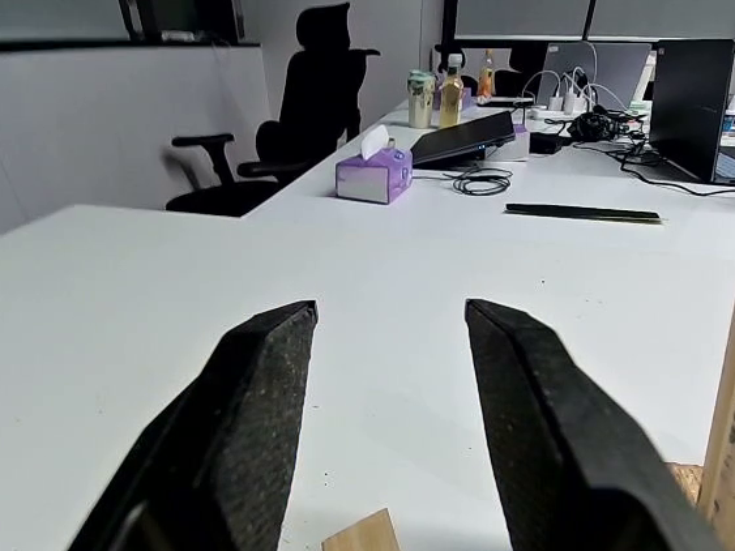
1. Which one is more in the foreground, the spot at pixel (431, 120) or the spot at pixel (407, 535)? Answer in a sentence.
That would be the spot at pixel (407, 535).
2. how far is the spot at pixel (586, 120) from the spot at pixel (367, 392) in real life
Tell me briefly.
Around 0.993 m.
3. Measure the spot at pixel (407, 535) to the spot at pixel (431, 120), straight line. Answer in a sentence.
That's roughly 1.140 m.
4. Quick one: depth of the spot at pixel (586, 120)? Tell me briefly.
About 0.970 m from the camera.
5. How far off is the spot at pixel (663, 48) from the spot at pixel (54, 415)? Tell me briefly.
About 1.151 m, straight-line.
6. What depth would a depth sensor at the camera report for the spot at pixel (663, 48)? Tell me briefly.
0.824 m.
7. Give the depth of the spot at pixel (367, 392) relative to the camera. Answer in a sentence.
The camera is 0.277 m from the spot at pixel (367, 392).
